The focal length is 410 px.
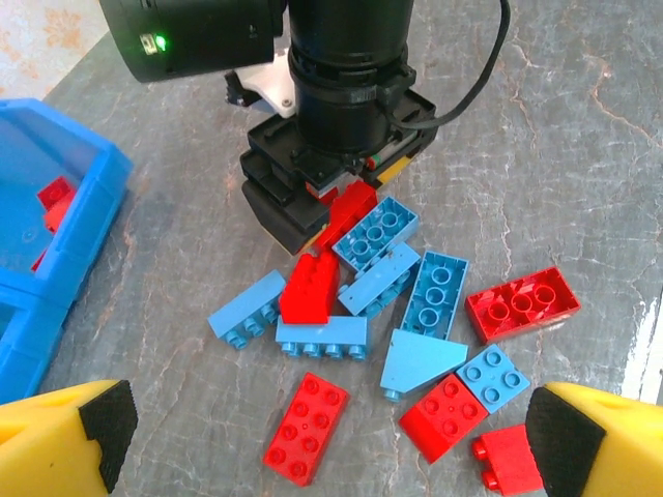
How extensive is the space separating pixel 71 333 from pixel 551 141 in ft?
1.48

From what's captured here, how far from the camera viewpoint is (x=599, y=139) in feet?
1.10

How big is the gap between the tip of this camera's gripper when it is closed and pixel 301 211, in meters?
0.16

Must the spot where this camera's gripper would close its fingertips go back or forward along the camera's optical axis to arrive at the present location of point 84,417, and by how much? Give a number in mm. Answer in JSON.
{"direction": "back", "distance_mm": 18}

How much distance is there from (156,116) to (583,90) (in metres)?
0.44

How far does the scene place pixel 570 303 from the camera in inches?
10.35

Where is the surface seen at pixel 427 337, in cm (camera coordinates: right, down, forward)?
(6.5, 5.6, 26.2)

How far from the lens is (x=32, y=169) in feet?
1.39

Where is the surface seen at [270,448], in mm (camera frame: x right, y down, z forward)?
(-36, 129, 263)

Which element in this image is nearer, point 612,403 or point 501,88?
point 612,403

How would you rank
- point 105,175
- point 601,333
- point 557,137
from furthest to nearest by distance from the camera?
point 105,175 → point 557,137 → point 601,333

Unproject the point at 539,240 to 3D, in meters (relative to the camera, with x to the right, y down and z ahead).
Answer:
(0.161, -0.007, 0.308)

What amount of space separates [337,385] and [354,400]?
1.6 cm

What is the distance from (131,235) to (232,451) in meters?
0.23

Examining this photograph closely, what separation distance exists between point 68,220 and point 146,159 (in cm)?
12.5

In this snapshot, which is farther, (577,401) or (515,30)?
(515,30)

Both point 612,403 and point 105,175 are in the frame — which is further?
point 105,175

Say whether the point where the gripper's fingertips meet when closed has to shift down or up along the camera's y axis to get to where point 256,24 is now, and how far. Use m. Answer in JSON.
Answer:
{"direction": "up", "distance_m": 0.123}

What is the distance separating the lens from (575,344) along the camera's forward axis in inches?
10.64

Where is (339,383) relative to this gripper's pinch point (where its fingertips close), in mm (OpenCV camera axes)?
(8, 61, 197)

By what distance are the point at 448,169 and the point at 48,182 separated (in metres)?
0.42

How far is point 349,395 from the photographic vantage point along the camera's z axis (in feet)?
0.94

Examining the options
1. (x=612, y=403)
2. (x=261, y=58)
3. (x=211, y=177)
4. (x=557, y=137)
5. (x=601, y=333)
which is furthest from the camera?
(x=211, y=177)

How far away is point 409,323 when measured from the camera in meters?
0.29

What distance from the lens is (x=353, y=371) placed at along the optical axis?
293mm

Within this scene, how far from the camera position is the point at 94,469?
7.9 centimetres

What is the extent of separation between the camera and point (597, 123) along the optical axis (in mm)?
342
